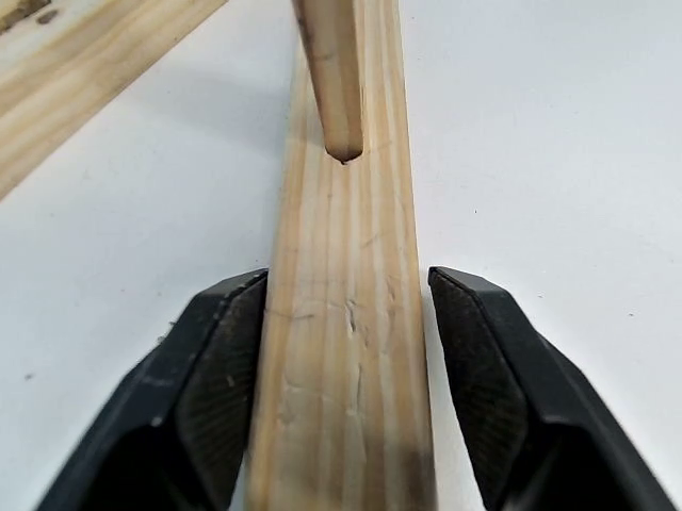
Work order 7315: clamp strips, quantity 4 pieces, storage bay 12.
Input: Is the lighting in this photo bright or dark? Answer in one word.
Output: Bright
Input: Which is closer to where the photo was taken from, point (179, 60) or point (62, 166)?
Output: point (62, 166)
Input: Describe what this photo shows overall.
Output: A light wooden bar with visible grain runs away from the camera between two dark gripper fingers, over a white surface. Another narrow piece of wood meets or overlaps the top of the bar farther up. Part of another piece of wood is visible in the upper left corner.
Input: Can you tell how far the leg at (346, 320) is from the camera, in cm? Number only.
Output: 8.2
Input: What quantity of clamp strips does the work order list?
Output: 4 pieces
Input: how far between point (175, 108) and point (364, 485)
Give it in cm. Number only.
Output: 15.0
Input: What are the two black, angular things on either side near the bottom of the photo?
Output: Gripper fingers
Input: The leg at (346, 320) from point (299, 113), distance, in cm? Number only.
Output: 7.5
